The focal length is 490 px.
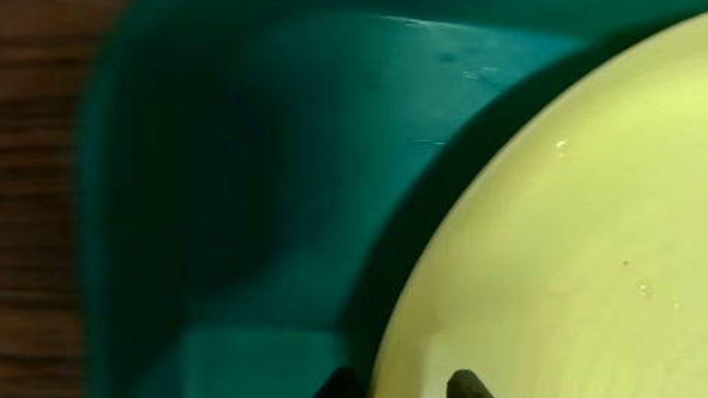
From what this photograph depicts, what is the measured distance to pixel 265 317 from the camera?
0.113 m

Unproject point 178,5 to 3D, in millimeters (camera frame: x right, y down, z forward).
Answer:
(-33, -37, 99)

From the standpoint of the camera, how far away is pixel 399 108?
106 millimetres

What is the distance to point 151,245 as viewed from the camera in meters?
0.109

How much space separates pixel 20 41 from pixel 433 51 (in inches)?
3.22

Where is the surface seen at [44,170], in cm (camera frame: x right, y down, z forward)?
(-6.4, -0.6, 10.8)

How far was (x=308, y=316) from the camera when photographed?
0.114m

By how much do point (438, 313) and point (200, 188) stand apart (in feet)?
0.190

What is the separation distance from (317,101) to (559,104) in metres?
0.051

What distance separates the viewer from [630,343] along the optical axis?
107mm

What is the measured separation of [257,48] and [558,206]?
0.072 metres

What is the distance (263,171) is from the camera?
108mm

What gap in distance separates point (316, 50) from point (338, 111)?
0.013 metres

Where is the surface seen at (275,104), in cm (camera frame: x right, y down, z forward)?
(-1.6, -2.0, 10.5)

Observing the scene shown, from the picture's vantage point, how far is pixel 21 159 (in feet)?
0.352

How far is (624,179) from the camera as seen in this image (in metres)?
0.102

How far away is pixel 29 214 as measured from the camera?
0.357 ft
